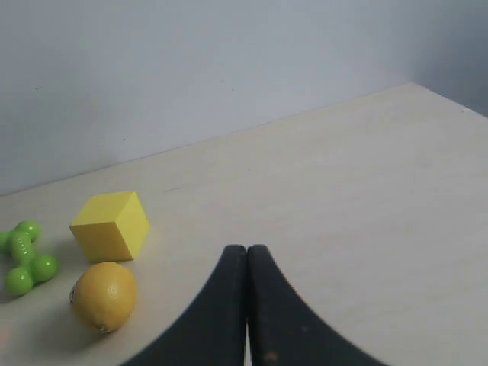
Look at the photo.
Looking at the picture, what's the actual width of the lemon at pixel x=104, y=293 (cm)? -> about 5.8 centimetres
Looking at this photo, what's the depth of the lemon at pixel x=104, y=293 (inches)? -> about 13.3 inches
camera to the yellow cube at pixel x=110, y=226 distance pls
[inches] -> about 16.6 inches
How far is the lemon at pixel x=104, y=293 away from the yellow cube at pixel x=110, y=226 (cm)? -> about 9.9 centimetres
